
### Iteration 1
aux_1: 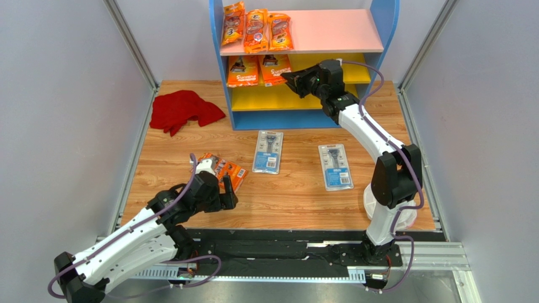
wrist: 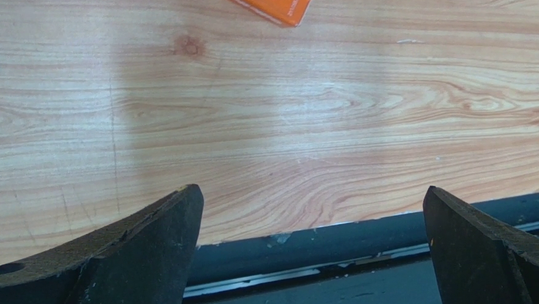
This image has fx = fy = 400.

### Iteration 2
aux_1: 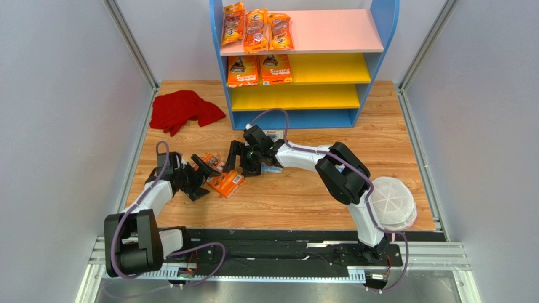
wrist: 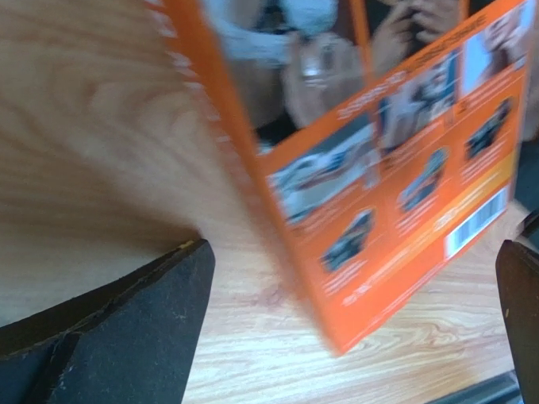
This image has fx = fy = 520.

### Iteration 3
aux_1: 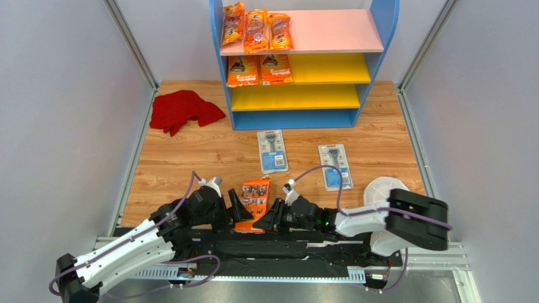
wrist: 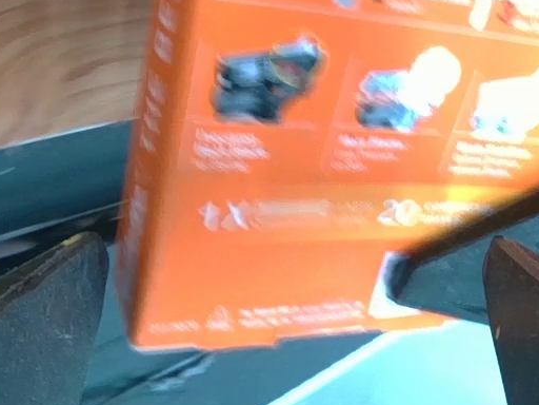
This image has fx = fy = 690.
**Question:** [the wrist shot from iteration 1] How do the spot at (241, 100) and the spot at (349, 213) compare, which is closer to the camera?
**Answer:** spot at (241, 100)

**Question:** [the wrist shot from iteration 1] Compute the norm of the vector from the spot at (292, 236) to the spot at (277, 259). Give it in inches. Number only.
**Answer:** 0.8

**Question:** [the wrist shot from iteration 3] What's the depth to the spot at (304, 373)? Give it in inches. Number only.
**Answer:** 12.7

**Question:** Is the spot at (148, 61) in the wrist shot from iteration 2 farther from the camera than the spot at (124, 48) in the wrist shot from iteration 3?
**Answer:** No.

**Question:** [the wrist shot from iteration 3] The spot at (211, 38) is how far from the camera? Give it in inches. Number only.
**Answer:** 4.8

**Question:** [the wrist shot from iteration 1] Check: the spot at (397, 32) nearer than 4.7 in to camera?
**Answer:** No.

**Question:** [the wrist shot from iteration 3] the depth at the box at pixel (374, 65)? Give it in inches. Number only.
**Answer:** 5.3

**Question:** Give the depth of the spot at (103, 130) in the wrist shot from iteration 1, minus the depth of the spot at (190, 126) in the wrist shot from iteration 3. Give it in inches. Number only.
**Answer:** 3.4

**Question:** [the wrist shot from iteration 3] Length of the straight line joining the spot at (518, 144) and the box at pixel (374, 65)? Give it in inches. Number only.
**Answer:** 1.8

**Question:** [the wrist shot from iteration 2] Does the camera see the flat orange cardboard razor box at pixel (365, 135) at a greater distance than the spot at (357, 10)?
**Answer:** Yes.

